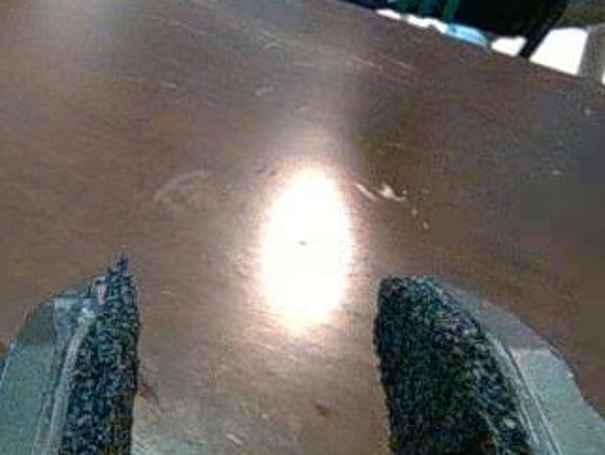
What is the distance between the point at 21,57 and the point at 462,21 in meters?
0.708

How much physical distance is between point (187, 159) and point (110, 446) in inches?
10.96

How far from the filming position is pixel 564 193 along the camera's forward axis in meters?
0.415

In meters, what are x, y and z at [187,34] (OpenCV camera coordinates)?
(-0.073, -0.123, 0.481)

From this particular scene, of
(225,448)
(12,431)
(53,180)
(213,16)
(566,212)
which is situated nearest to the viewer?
(12,431)

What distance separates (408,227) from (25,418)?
287mm

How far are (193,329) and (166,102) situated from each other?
170mm

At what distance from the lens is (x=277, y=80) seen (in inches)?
17.89

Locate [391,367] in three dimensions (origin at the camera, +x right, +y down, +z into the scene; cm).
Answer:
(1.2, 2.0, 11.2)

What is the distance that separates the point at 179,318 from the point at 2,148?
125mm

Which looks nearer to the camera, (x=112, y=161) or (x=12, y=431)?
(x=12, y=431)

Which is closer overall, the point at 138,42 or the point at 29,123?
the point at 29,123

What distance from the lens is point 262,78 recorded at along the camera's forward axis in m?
0.452

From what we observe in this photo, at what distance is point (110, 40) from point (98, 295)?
38.1 centimetres

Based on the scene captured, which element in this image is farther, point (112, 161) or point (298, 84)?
point (298, 84)

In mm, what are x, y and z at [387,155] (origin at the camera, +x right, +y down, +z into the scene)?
(43, -37, 404)

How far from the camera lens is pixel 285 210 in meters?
0.339

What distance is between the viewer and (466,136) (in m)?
0.445

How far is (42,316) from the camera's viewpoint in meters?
0.088

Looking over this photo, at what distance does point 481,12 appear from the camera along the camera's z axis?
97.9cm

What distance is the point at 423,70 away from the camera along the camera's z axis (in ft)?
1.697

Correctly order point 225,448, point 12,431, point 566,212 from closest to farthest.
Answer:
point 12,431 → point 225,448 → point 566,212

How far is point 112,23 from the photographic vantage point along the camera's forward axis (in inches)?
18.37
